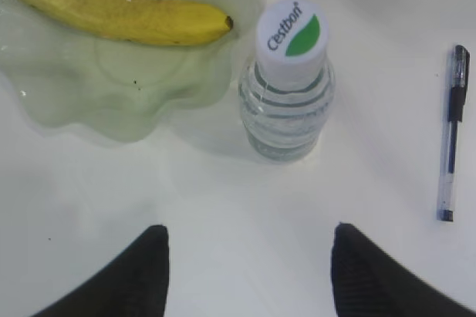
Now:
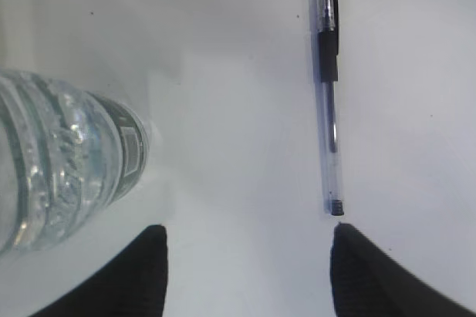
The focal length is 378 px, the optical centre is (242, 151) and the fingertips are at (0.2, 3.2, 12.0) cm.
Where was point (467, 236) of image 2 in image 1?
out of view
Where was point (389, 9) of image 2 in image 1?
out of view
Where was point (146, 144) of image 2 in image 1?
[314, 141]
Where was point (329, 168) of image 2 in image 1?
[446, 185]
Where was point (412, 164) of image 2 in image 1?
out of view
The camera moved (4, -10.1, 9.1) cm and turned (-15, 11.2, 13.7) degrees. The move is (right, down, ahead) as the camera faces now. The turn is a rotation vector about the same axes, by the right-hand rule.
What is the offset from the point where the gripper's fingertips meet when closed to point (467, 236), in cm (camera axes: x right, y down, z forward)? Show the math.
Same point in image 1: out of view, so can't triangulate
Estimated depth ~ 25.4 cm
Right of the camera ~ 14.9 cm
Down from the camera ~ 5.6 cm
Offset = (right, down, depth) - fingertips = (14.9, 5.6, 25.4) - (0.2, 3.2, 12.0) = (14.7, 2.4, 13.4) cm
Is that point where the fingertips would close? no
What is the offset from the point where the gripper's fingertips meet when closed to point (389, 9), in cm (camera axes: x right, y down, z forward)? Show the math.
Same point in image 1: out of view, so can't triangulate
Estimated depth ~ 24.2 cm
Right of the camera = (x - centre x) * depth / focal length = (389 - 242) * 24.2 / 378 = 9.4 cm
Down from the camera = (y - centre y) * depth / focal length = (9 - 151) * 24.2 / 378 = -9.1 cm
Offset = (right, down, depth) - fingertips = (9.4, -9.1, 24.2) - (0.2, 3.2, 12.0) = (9.2, -12.3, 12.2) cm
Is that point where the fingertips would close? no
